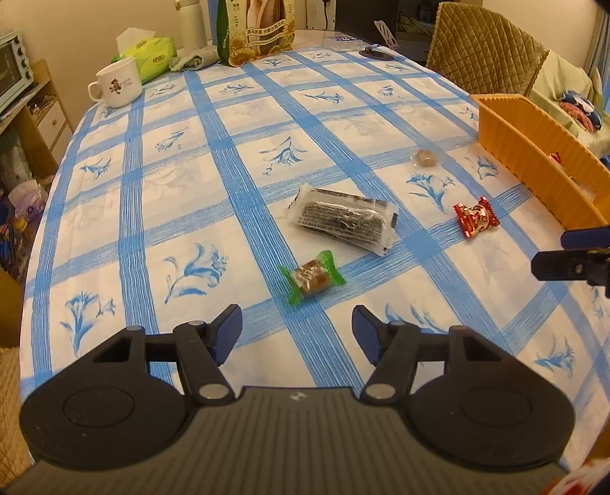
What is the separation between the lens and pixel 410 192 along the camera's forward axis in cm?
27.0

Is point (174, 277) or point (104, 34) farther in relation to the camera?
point (104, 34)

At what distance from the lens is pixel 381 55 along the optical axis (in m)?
0.57

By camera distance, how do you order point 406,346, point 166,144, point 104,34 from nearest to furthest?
point 406,346 < point 166,144 < point 104,34

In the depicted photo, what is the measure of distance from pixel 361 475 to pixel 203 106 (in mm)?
464

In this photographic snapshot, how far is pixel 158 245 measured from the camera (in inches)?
9.20

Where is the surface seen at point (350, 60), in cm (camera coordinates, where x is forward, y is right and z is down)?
(53.0, 11.8, -39.8)

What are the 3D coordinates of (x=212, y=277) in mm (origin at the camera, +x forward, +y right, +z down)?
(215, -66, 28)

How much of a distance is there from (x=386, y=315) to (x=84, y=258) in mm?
280

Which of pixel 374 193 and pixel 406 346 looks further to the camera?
pixel 374 193

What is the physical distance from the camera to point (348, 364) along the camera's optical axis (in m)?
0.17

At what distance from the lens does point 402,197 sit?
0.27 metres

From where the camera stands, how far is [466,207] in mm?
237

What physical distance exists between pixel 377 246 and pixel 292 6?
60.9 cm

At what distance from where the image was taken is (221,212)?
255 mm

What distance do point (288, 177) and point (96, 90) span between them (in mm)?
457

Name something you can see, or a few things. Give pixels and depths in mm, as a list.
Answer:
- white mug (118,85): 395 mm
- quilted chair (484,42): 616 mm
- red-wrapped candy (475,217): 229 mm
- green tissue pack (153,59): 483 mm
- orange tray (534,152): 240 mm
- green-wrapped candy (312,277): 198 mm

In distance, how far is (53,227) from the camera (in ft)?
0.83
